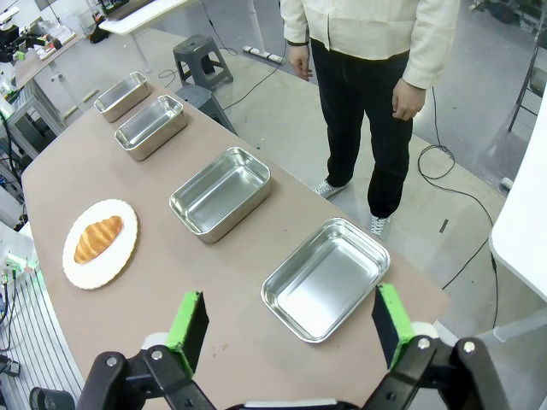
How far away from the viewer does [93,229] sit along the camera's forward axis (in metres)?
0.603

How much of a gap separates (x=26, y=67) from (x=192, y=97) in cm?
145.8

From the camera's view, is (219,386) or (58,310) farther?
(58,310)

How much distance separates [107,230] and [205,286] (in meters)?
0.270

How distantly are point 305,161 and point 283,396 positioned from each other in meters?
1.525

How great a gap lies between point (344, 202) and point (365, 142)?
18.09 inches

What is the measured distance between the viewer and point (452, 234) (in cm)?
137.9

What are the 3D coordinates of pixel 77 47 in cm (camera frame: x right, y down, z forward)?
(-331.8, -276.5, 394.7)

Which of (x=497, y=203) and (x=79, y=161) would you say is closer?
(x=79, y=161)

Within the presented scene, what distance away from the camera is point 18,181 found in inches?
75.21

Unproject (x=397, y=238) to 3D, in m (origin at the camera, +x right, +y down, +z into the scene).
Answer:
(0.605, 0.135, 1.430)

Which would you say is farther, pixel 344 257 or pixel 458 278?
pixel 458 278

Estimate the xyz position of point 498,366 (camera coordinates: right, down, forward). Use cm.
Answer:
(101.1, 70.1, 100.1)

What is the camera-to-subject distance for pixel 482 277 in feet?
4.048

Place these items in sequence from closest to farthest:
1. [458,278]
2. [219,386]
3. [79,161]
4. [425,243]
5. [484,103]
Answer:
[219,386] → [79,161] → [458,278] → [425,243] → [484,103]

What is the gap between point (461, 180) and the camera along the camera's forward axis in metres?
1.510

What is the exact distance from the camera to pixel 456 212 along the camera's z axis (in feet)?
4.691

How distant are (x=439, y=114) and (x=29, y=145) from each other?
115.23 inches

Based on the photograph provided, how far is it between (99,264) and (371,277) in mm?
545

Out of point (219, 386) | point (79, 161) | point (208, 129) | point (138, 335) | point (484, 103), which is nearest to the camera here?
point (219, 386)

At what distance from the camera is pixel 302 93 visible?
2144 mm

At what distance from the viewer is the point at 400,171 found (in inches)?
45.23

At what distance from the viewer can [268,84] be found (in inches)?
89.56
